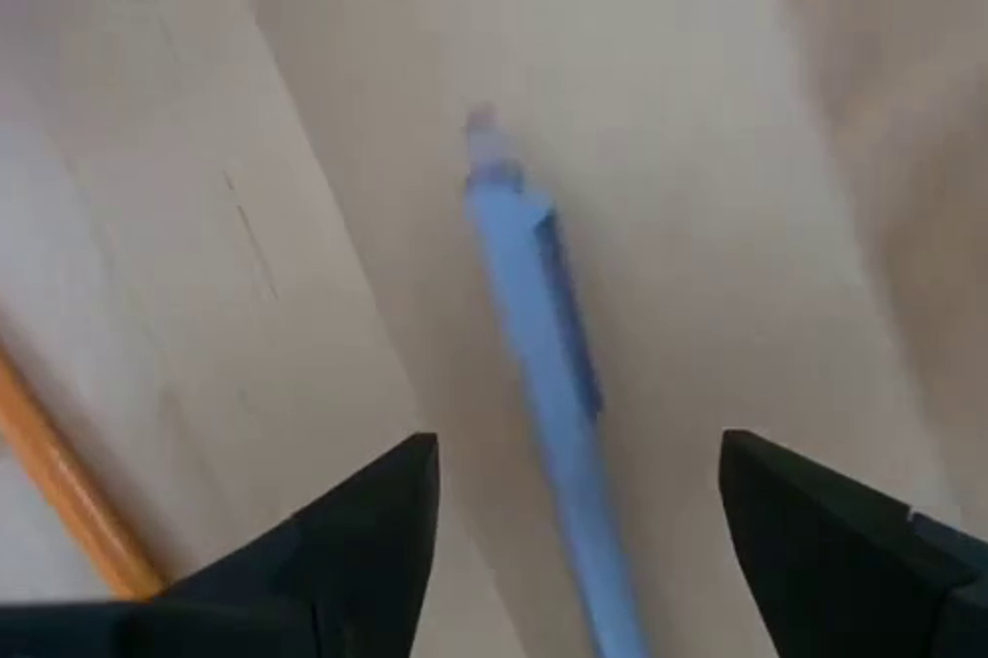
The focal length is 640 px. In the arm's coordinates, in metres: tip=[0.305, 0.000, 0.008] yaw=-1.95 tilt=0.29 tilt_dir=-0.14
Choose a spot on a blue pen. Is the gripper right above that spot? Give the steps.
Blue pen: pixel (564, 413)
Spot straight below the gripper: (595, 449)
Gap right in the image ~ -0.006 m
Gap up in the image ~ 0.007 m
Image right, in the arm's axes = (cos(yaw), sin(yaw)) = (cos(-1.95), sin(-1.95)) = (-0.370, -0.929)
Image up, in the arm's axes = (-sin(yaw), cos(yaw)) = (0.929, -0.370)
Move = gap right * image right + gap up * image up = -0.006 * (-0.370, -0.929) + 0.007 * (0.929, -0.370) = (0.009, 0.003) m
Goal = tip + move = (0.305, 0.000) + (0.009, 0.003) = (0.314, 0.003) m
Distance to move = sqrt(0.009**2 + 0.003**2) = 0.009 m
Lined up (within 0.02 m)? 0.009 < 0.02, so yes
